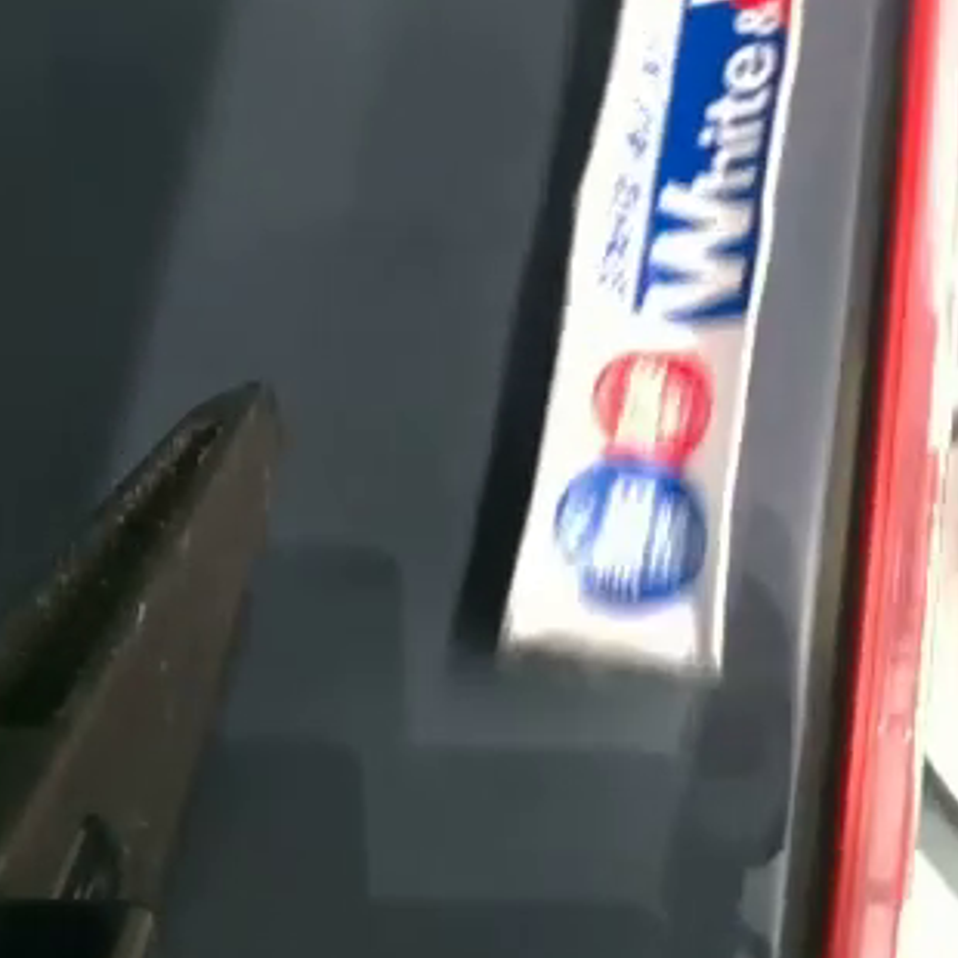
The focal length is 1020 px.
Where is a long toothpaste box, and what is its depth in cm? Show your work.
Pixel: (625, 548)
Endpoints: (568, 270), (758, 295)
Size in the image = √((758 - 568)² + (295 - 270)²) = 192 px
Physical size ≈ 3.3 cm
Depth = focal length · physical size / size in the image = 1020 · 3.3 / 192 = 17.5 cm
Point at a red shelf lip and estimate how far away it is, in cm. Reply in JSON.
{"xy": [907, 471], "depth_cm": 20.5}
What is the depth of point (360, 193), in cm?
22.7
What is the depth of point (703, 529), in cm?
16.2
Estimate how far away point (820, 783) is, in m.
0.189
